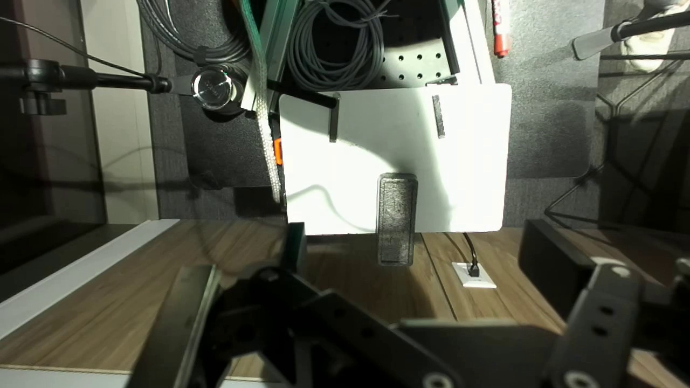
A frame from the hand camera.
Question: So how long's the black block located at (397, 219) (centimetres)? Leave out the unit.
Answer: 13.2

Question: Measure the width of the black block located at (397, 219) from the image. [centimetres] Leave out the unit.
Answer: 5.4

Question: If I'm looking through this camera, how far away is the wood panel located at (345, 264) (centimetres)? Leave out the unit.
Answer: 118.0

Question: For this photo, is the socket located at (483, 281) or the table located at (323, 167) closer to the camera?
Answer: table

